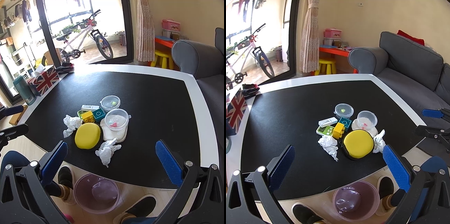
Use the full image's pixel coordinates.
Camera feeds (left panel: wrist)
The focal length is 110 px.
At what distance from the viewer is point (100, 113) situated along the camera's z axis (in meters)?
0.30

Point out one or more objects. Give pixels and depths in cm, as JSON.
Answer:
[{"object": "bin", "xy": [96, 193], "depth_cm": 48.9}]

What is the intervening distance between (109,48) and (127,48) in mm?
464

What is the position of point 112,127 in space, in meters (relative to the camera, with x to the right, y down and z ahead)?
(0.000, 0.036, 0.247)

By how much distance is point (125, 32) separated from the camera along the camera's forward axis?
1.17m

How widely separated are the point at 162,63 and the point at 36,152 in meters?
1.74

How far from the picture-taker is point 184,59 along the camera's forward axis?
46.1 centimetres

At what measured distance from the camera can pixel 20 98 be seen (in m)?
1.30

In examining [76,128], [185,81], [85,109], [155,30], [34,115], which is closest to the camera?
[76,128]

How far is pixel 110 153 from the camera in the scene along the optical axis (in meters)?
0.21

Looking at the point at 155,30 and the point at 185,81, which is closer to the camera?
the point at 185,81

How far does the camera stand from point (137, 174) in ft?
0.65

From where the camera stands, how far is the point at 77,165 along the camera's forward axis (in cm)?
22.7

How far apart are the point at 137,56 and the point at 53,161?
1.54 metres

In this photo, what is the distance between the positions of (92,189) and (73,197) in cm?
13.9

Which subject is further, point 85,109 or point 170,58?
point 170,58

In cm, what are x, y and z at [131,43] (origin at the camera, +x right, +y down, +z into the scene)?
(29.1, -100.4, 129.4)

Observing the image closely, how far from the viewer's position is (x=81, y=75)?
0.53m
